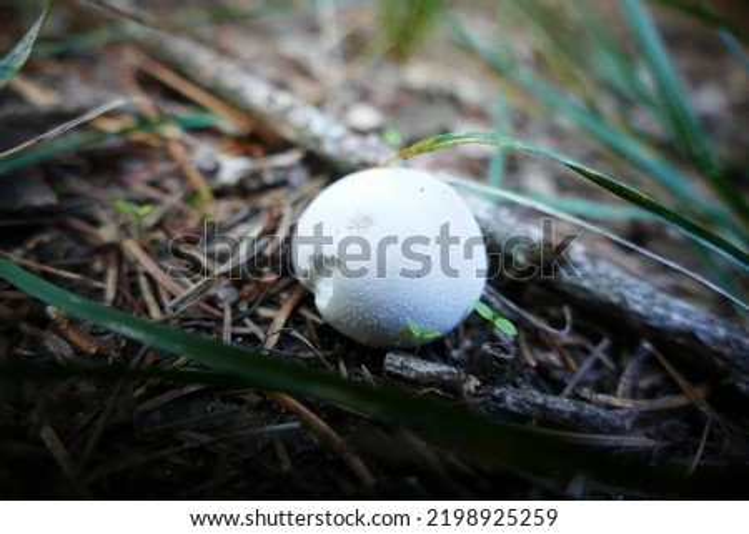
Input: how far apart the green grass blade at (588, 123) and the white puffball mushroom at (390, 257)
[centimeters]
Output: 7.9cm
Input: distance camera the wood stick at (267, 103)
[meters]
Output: 0.187m
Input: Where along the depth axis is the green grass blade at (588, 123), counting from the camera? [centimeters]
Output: 18.8cm
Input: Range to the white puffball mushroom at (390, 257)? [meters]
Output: 0.138m
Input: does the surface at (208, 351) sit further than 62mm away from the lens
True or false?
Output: true
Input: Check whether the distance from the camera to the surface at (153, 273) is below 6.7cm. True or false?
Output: false
